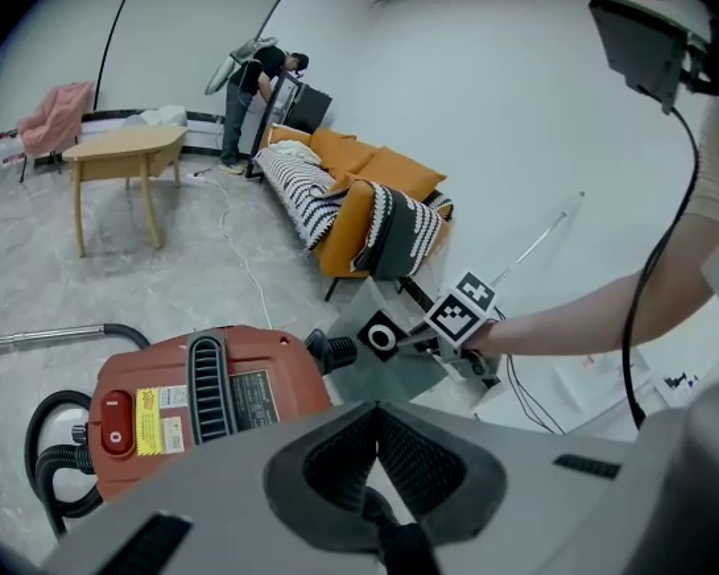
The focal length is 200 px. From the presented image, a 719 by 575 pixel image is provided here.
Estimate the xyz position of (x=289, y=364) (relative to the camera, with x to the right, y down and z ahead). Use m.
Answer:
(-0.078, 0.084, 0.204)

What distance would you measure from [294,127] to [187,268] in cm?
192.5

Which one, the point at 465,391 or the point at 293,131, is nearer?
the point at 465,391

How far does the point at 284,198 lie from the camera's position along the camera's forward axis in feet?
3.427

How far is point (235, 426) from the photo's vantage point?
0.365 ft

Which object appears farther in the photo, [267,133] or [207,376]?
[267,133]

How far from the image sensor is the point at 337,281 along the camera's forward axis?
91.9 cm

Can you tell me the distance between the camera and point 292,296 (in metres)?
0.888

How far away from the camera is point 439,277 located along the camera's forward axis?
1201 millimetres

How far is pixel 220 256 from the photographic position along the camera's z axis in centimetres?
87.0

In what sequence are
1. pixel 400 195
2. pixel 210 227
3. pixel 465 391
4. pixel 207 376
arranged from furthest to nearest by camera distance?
pixel 210 227
pixel 465 391
pixel 400 195
pixel 207 376

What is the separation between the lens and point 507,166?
0.836m

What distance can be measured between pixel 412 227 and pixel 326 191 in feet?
1.370

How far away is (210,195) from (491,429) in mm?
1820

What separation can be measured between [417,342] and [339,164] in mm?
1447

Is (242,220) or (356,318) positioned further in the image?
(242,220)

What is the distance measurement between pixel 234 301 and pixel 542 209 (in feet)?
4.769

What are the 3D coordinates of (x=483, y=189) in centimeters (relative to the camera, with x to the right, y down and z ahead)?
(67.8, -56.3, 95.3)

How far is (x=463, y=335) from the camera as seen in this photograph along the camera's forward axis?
9.49 inches

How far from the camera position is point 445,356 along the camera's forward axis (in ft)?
0.877

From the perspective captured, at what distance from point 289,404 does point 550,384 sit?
35.57 inches

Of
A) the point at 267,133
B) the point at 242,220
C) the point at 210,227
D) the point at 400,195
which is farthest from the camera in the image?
the point at 267,133

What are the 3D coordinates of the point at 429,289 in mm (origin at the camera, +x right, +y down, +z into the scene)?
(457, 9, 1264)
